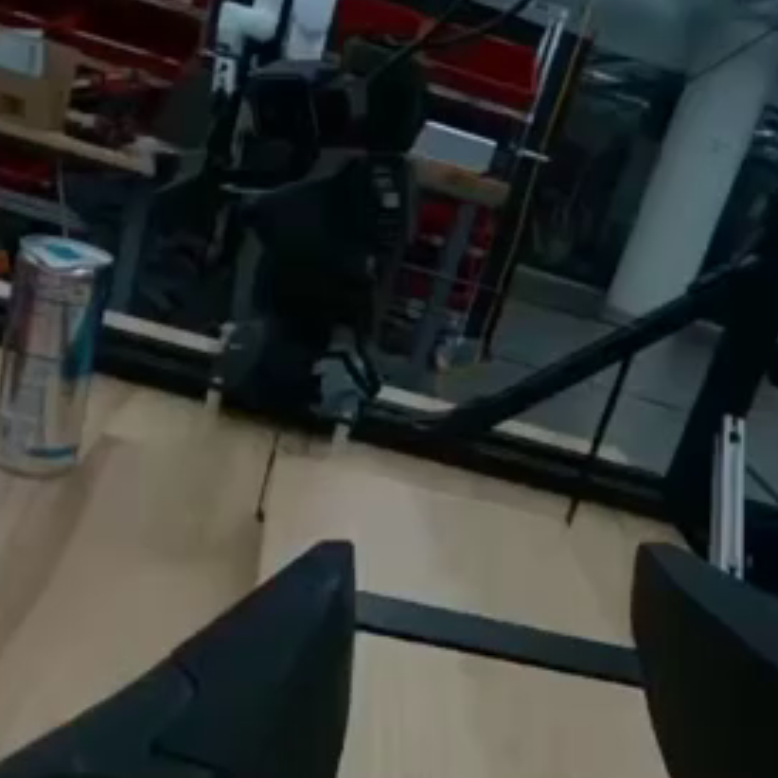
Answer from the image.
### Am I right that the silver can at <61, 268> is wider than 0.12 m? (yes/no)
no

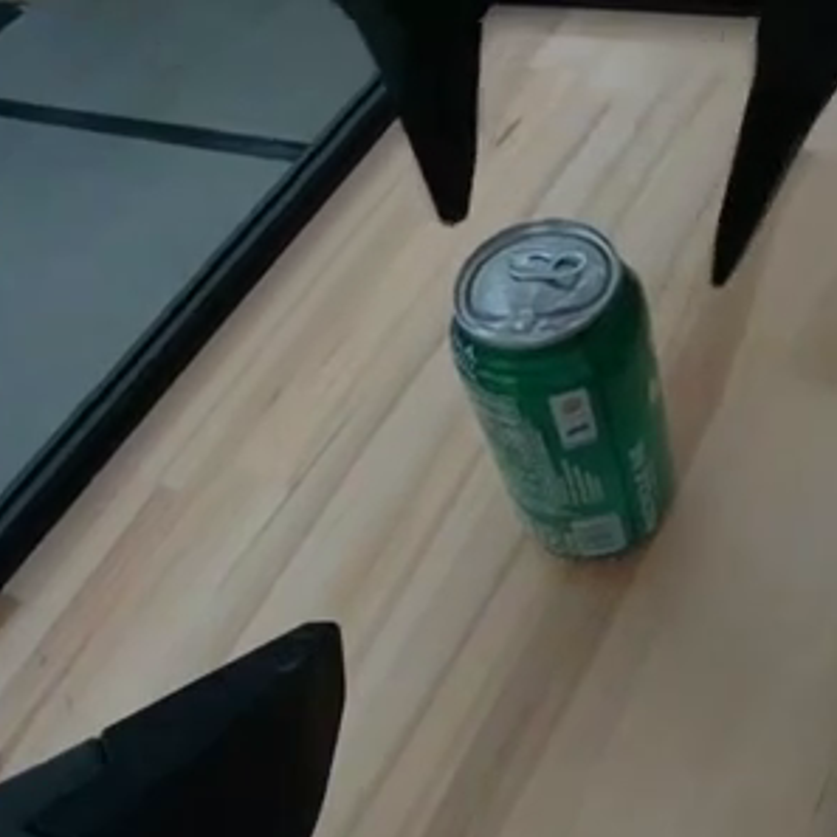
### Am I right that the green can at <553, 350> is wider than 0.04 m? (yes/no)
yes

